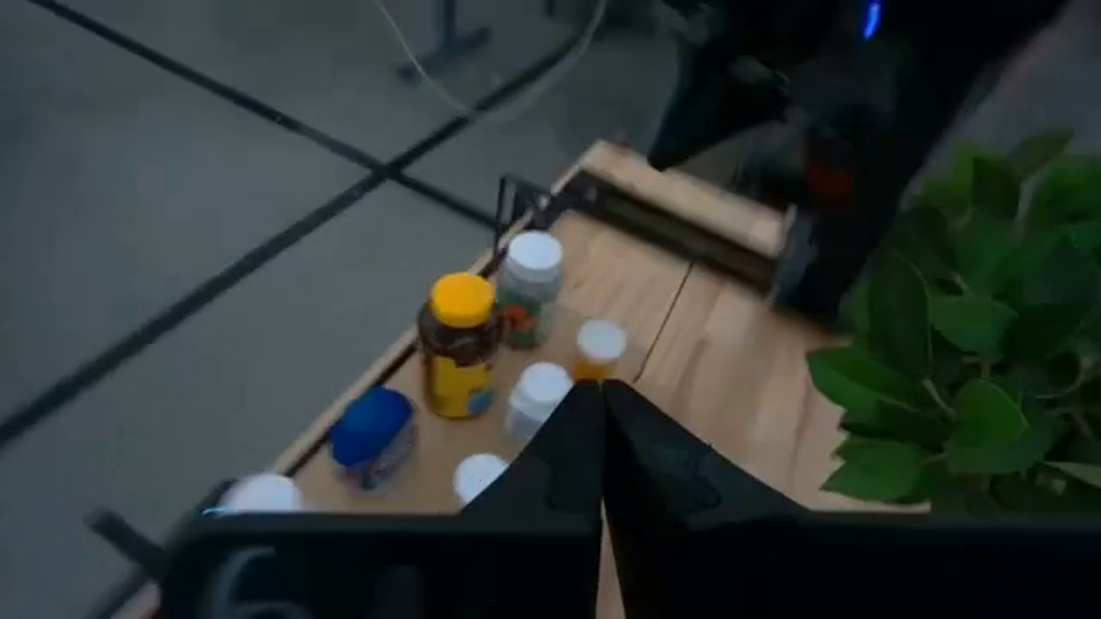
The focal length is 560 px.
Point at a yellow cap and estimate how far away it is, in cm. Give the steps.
Pixel: (460, 300)
Opposite edges: (430, 300), (492, 300)
Size in the image = 492 − 430 = 62 px
Physical size ≈ 4.7 cm
Distance = focal length × physical size / size in the image = 560 × 4.7 / 62 = 42.5 cm
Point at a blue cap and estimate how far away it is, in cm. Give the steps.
Pixel: (372, 422)
Opposite edges: (338, 461), (396, 393)
Size in the image = √((396 − 338)² + (461 − 393)²) = 89 px
Physical size ≈ 6.2 cm
Distance = focal length × physical size / size in the image = 560 × 6.2 / 89 = 39.0 cm
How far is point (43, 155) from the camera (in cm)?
193.5
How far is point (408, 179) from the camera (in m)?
2.149
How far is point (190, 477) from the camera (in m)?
1.291
